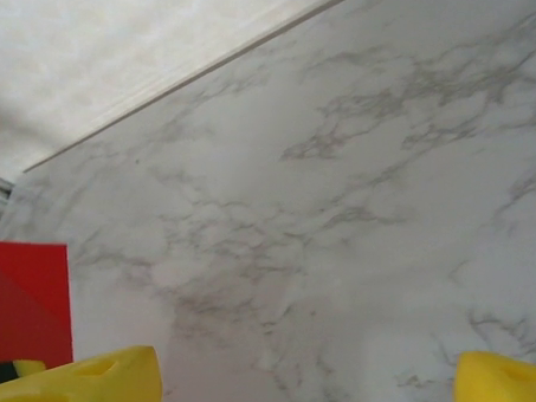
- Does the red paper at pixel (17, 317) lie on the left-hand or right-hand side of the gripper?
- left
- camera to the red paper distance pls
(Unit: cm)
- 29.1 cm
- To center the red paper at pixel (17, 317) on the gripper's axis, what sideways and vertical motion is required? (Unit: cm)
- left 18.4 cm / down 12.0 cm
